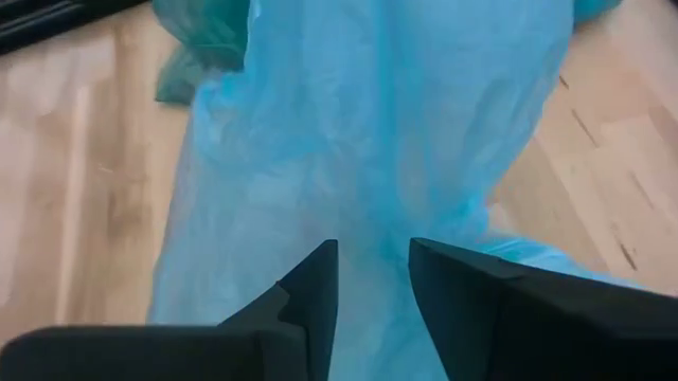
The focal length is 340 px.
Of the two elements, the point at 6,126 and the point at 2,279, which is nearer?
the point at 2,279

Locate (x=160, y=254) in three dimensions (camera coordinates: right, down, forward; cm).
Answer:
(-14.6, 5.0, 27.5)

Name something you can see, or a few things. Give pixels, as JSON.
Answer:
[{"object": "pale bag", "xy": [371, 191]}]

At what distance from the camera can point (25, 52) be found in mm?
403

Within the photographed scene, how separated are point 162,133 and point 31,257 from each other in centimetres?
15.6

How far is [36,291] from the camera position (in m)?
0.28

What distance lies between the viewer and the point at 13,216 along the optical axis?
0.32 metres

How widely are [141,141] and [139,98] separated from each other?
52mm

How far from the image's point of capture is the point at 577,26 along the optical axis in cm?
27.4

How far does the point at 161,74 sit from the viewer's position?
1.052 ft

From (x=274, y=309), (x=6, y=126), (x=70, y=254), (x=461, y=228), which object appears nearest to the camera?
(x=274, y=309)

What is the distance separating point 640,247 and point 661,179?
0.05 m

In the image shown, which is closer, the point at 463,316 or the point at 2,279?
the point at 463,316

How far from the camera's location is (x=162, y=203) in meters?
0.29

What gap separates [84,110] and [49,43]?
13.0cm

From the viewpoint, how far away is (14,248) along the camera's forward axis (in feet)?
1.00

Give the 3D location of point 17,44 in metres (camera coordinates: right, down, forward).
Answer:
(-0.384, -0.176, 0.404)

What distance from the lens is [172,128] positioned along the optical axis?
12.55 inches
